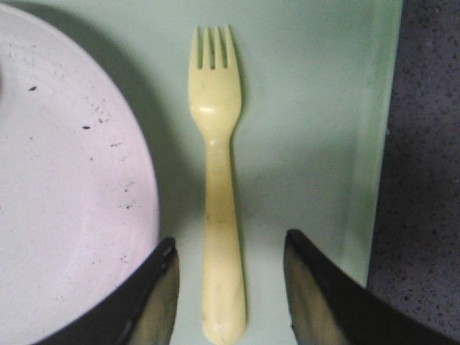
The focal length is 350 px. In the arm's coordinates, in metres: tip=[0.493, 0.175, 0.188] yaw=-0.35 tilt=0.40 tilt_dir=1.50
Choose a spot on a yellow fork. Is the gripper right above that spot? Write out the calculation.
Yellow fork: at (217, 187)
Where the gripper would land: (250, 229)
Gap right in the image ≈ -0.016 m
Gap up in the image ≈ 0.022 m
Image right, in the arm's axes = (cos(yaw), sin(yaw)) = (cos(-0.35), sin(-0.35)) = (0.939, -0.343)
Image up, in the arm's axes = (-sin(yaw), cos(yaw)) = (0.343, 0.939)
Move = gap right * image right + gap up * image up = -0.016 * (0.939, -0.343) + 0.022 * (0.343, 0.939) = (-0.007, 0.026) m
Target = tip + move = (0.493, 0.175) + (-0.007, 0.026) = (0.486, 0.201) m
Length of the move = sqrt((-0.007)^2 + 0.026^2) = 0.027 m
Lined up (within 0.02 m)? 0.027 >= 0.02, so no
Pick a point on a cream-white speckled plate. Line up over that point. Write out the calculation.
Cream-white speckled plate: at (65, 187)
Where the gripper would land: (250, 229)
Gap right in the image ≈ -0.094 m
Gap up in the image ≈ 0.023 m
Image right, in the arm's axes = (cos(yaw), sin(yaw)) = (cos(-0.35), sin(-0.35)) = (0.939, -0.343)
Image up, in the arm's axes = (-sin(yaw), cos(yaw)) = (0.343, 0.939)
Move = gap right * image right + gap up * image up = -0.094 * (0.939, -0.343) + 0.023 * (0.343, 0.939) = (-0.080, 0.054) m
Target = tip + move = (0.493, 0.175) + (-0.080, 0.054) = (0.413, 0.229) m
Length of the move = sqrt((-0.080)^2 + 0.054^2) = 0.097 m
Lined up before moving (within 0.02 m)? 0.097 >= 0.02, so no
